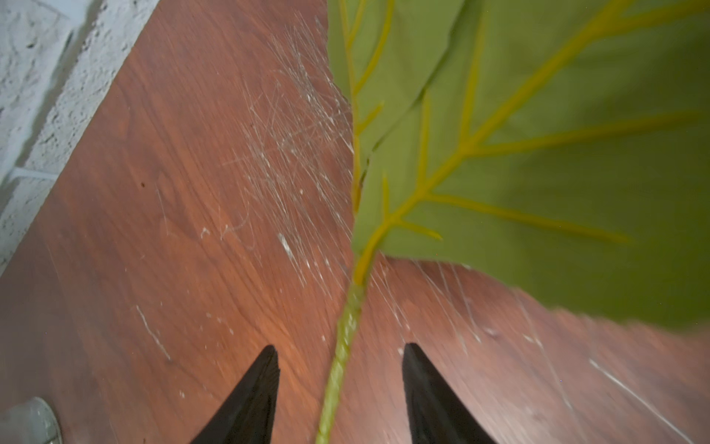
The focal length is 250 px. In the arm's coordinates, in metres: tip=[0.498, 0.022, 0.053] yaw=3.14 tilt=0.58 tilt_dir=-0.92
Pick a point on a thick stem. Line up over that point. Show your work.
Thick stem: at (348, 319)
Spot straight below the gripper: (373, 319)
Error right in the image ≈ -0.014 m
Error up in the image ≈ -0.002 m
Image right, in the arm's axes = (cos(yaw), sin(yaw)) = (cos(3.14), sin(3.14)) = (-1.000, 0.002)
Image up, in the arm's axes = (-sin(yaw), cos(yaw)) = (-0.002, -1.000)
Move = error right × image right + error up × image up = -0.014 × (-1.000, 0.002) + (-0.002) × (-0.002, -1.000) = (0.014, 0.002) m
New position = tip + move = (0.498, 0.022) + (0.014, 0.002) = (0.512, 0.024) m
Length of the move = √(0.014² + 0.002²) = 0.014 m
Already lined up (within 0.02 m)? 0.014 < 0.02, so yes
